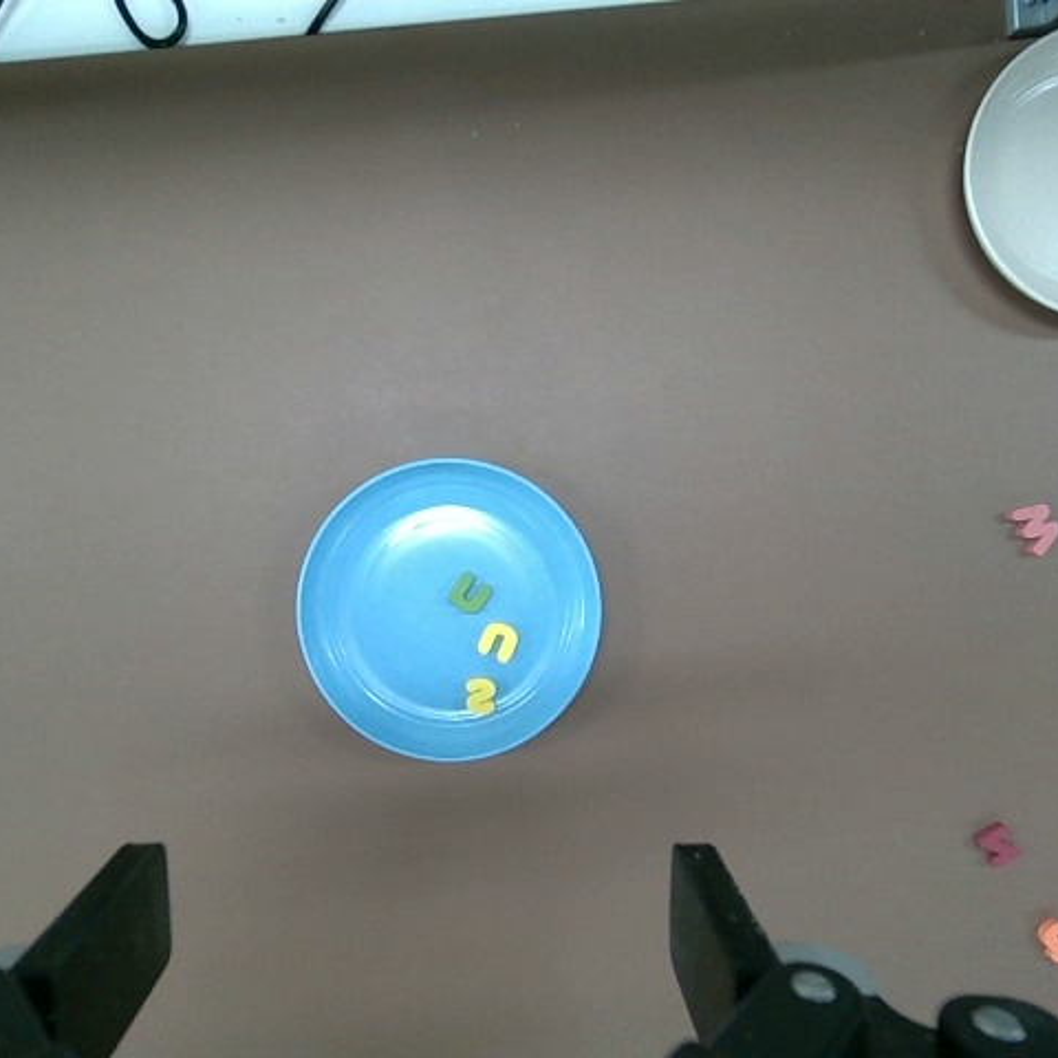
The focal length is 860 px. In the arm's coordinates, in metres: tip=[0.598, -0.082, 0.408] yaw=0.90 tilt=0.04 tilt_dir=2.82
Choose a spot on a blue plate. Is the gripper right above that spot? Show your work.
Blue plate: at (448, 585)
Going straight down, the gripper lands at: (471, 603)
Offset right in the picture ≈ -0.016 m
Offset up in the picture ≈ 0.012 m
Picture right, in the arm's axes = (cos(yaw), sin(yaw)) = (cos(0.90), sin(0.90)) = (0.622, 0.783)
Picture up, in the arm's axes = (-sin(yaw), cos(yaw)) = (-0.783, 0.622)
Move = offset right × picture right + offset up × picture up = -0.016 × (0.622, 0.783) + 0.012 × (-0.783, 0.622) = (-0.019, -0.005) m
Goal = tip + move = (0.598, -0.082) + (-0.019, -0.005) = (0.579, -0.087) m
Distance to move = √((-0.019)² + (-0.005)²) = 0.01965 m
Lined up (within 0.02 m)? 0.01965 < 0.02, so yes
